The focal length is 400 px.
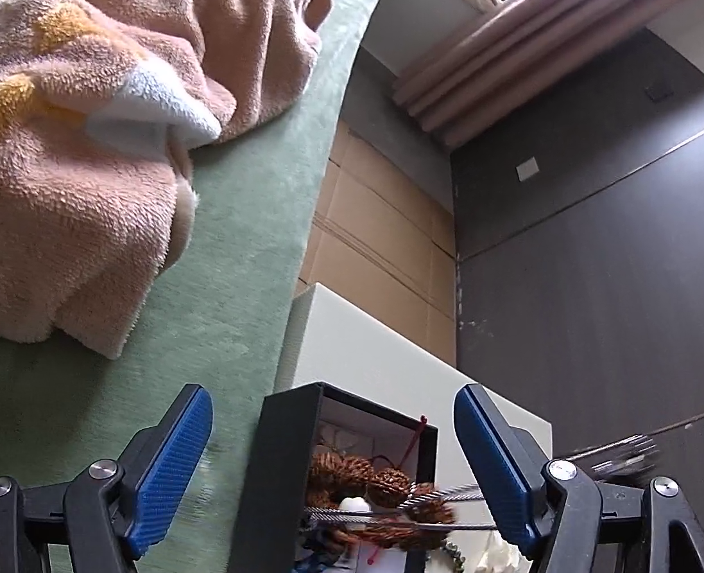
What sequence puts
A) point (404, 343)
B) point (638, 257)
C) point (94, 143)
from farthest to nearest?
1. point (638, 257)
2. point (404, 343)
3. point (94, 143)

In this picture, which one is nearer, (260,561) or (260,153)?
(260,561)

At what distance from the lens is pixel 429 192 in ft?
4.888

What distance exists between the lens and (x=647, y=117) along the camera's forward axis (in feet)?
3.087

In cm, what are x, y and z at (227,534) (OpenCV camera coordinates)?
(-6.9, 14.2, 18.5)

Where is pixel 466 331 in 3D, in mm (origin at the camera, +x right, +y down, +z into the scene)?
(364, 141, 1211)

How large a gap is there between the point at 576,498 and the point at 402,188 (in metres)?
1.359

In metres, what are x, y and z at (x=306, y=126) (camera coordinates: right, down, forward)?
(-0.046, -0.165, 0.383)

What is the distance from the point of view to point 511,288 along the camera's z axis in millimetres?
1152

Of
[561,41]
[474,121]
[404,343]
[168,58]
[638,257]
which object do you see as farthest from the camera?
[474,121]

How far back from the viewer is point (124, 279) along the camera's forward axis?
15.4 cm

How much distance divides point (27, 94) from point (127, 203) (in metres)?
0.066

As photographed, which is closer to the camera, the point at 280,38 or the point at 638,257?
the point at 280,38

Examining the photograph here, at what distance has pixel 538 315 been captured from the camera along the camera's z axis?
1023 mm

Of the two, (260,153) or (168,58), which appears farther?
(260,153)

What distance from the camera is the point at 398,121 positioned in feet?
5.110

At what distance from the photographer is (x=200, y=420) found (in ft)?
0.340

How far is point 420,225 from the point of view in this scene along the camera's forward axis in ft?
4.387

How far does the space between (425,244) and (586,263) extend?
21.43 inches

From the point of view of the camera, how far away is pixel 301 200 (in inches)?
13.21

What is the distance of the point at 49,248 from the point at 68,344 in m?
0.070

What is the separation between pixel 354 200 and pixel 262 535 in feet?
3.451

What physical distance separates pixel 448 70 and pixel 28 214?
5.182 ft
